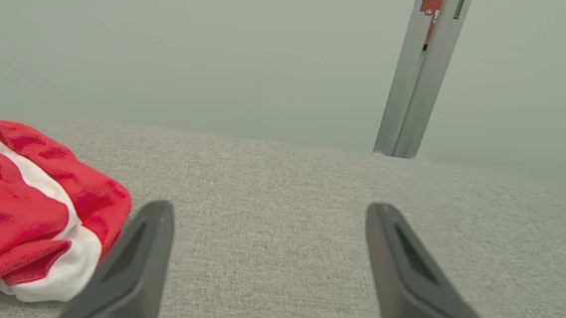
For this photo, is pixel column 378, row 238 or pixel column 168, row 7 closer to the camera? Tell me briefly.
=> Pixel column 378, row 238, it seems.
checking depth order, pixel column 44, row 38 or pixel column 244, row 274 nearer the camera? Answer in a sentence.
=> Pretty sure it's pixel column 244, row 274.
What's the range from the camera to pixel column 60, row 73? Answer in a sentence.
=> The camera is 0.741 m from pixel column 60, row 73.
